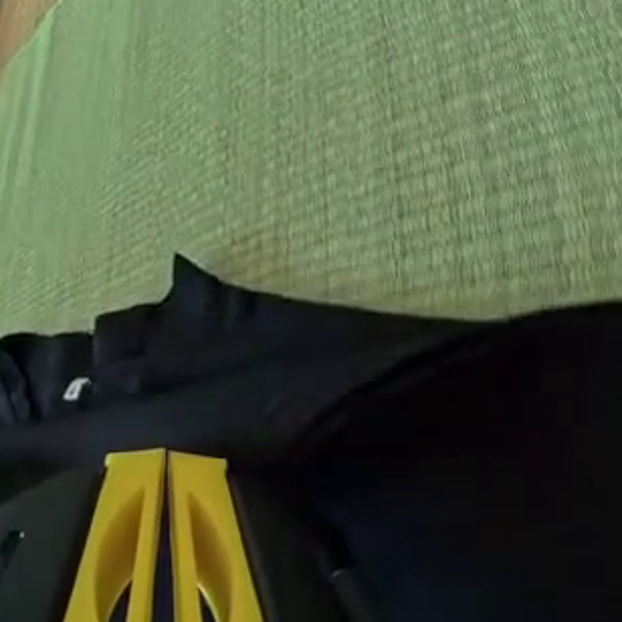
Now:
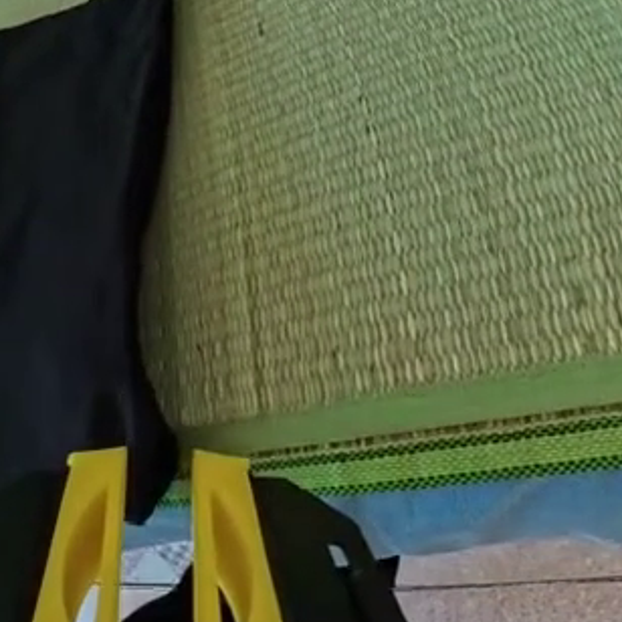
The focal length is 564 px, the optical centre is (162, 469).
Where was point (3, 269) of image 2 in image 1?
out of view
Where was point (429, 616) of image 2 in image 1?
out of view
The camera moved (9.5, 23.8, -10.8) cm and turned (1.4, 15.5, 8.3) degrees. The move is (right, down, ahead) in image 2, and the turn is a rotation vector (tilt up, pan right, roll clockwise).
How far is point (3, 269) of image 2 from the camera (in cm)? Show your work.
Same point in image 1: out of view, so can't triangulate
Estimated depth ≈ 32.1 cm
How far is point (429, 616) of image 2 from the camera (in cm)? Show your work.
Same point in image 1: out of view, so can't triangulate
Estimated depth ≈ 72.1 cm
